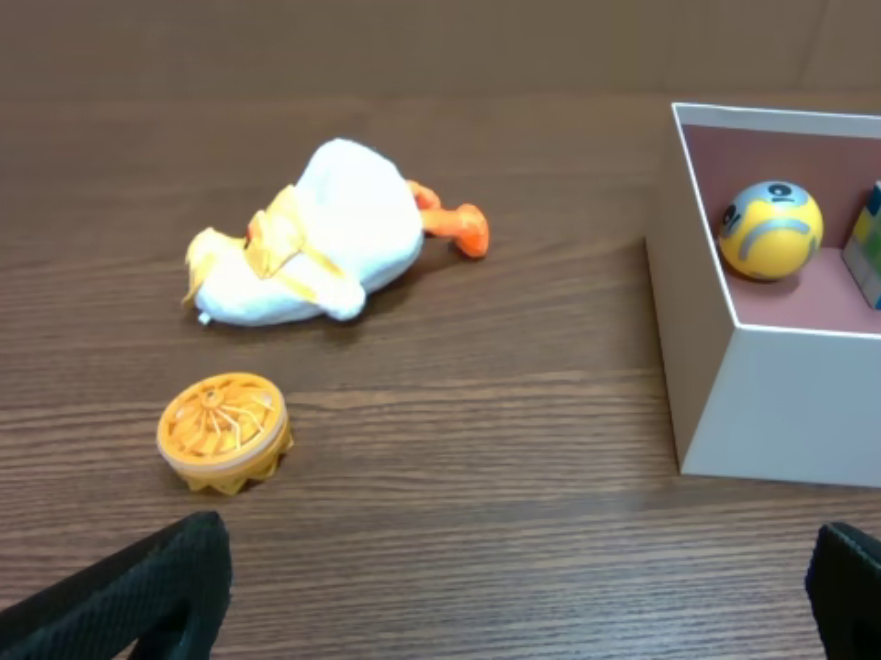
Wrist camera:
If the round toy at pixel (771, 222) slides left in the image, does the sideways gap between it and the duck get smaller?
Yes.

If a scanner swept across the photo starting from its right edge, which would it reach first, the duck or the round toy?
The round toy.

